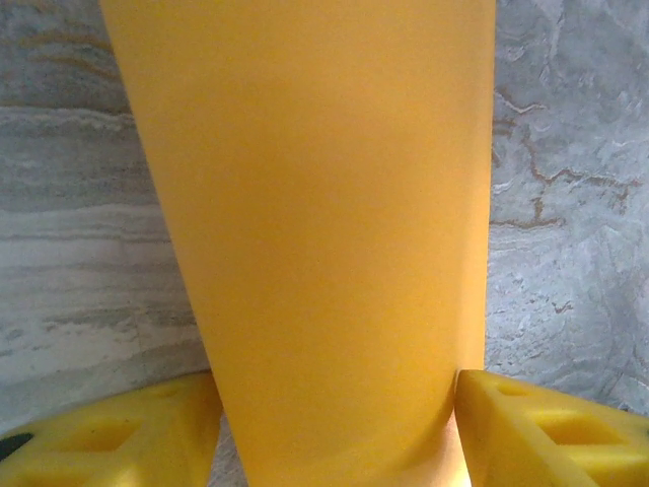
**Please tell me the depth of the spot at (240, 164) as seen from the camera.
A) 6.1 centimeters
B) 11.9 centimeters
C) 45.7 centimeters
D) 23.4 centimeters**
A) 6.1 centimeters

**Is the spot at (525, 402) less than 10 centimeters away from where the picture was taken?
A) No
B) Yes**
B) Yes

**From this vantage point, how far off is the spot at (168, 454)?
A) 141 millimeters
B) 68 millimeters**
B) 68 millimeters

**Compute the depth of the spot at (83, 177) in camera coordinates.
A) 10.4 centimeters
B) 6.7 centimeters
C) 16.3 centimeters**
B) 6.7 centimeters

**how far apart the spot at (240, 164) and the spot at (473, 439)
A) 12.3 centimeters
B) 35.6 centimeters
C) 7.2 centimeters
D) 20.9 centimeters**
C) 7.2 centimeters

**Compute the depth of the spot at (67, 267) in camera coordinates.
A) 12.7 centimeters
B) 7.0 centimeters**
B) 7.0 centimeters

